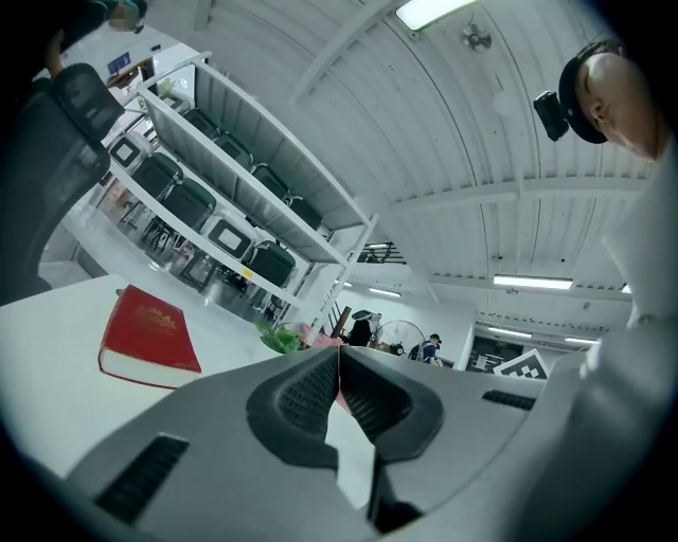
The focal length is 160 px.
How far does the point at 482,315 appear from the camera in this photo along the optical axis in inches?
149.19

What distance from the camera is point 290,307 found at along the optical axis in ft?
5.161

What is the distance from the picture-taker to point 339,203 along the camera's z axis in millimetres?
1351

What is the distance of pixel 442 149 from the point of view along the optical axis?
1.333 m

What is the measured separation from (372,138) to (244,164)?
1564 mm

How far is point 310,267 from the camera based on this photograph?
1.717 meters

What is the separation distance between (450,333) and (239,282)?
614.7cm

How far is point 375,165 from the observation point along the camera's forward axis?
77.27 inches

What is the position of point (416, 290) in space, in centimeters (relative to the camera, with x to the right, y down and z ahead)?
(247.9, 77.5, 475.0)

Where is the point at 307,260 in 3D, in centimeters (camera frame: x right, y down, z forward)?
(-33.4, -5.7, 171.1)

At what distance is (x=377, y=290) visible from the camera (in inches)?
220.25

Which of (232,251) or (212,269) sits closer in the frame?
(232,251)

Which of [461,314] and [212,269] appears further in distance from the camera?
[461,314]

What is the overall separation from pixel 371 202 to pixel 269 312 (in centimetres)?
382.6

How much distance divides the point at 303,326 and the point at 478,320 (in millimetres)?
5570

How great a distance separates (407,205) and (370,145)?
981 millimetres

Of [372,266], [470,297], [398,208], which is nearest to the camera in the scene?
[398,208]

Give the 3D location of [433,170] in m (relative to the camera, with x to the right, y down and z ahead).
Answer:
(1.152, -1.156, 1.605)

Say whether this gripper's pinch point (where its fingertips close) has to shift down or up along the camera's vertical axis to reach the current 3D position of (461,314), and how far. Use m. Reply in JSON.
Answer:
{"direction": "down", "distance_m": 1.286}

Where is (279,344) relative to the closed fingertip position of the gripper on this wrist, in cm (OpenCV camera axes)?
(-18.1, 17.6, 31.4)

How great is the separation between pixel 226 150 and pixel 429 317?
527.2cm

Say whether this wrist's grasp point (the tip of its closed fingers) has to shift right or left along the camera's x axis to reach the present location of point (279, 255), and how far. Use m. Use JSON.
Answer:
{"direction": "left", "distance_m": 0.413}

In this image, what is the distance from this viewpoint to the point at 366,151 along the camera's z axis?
183.2 centimetres

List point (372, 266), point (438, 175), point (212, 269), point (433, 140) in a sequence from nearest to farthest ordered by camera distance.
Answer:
point (433, 140)
point (438, 175)
point (212, 269)
point (372, 266)

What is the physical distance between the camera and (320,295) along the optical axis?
1639 mm

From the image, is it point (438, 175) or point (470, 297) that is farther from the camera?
point (470, 297)

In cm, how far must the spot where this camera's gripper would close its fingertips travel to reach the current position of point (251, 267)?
101.4
